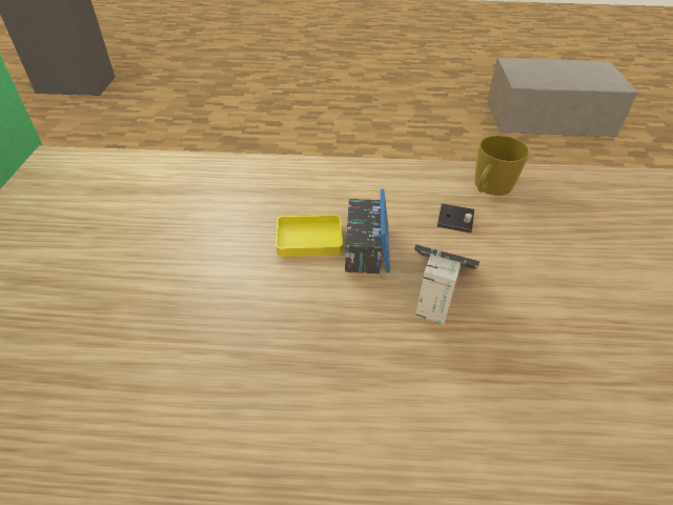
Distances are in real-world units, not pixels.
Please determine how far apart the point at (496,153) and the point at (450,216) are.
201 mm

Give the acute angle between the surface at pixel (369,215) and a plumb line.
90 degrees

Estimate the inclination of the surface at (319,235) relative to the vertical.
90 degrees

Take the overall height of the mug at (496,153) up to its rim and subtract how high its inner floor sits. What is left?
84 mm

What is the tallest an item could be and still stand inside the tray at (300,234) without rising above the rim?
17 mm

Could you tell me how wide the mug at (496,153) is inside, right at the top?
91 mm

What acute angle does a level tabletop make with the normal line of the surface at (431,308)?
0 degrees

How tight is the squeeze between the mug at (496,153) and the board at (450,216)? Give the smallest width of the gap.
38 mm

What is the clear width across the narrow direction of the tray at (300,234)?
83 mm

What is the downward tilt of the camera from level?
44 degrees

